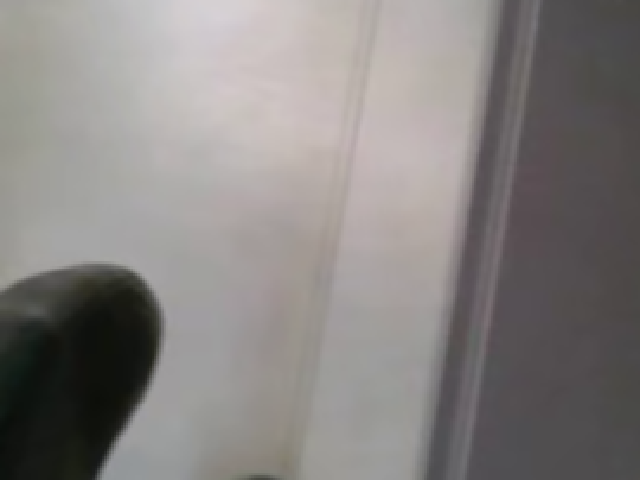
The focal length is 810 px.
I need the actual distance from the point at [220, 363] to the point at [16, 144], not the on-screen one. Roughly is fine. 255 millimeters
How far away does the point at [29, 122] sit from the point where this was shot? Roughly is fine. 699 millimeters
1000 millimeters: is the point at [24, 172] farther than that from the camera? no
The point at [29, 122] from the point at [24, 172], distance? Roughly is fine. 44 millimeters
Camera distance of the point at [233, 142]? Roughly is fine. 693 millimeters
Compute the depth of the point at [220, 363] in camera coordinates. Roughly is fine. 662 millimeters
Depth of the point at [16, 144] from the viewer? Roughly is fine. 696 millimeters
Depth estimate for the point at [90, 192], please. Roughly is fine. 687 millimeters
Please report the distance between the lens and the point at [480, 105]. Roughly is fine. 696 millimeters
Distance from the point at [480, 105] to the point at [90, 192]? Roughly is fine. 339 millimeters
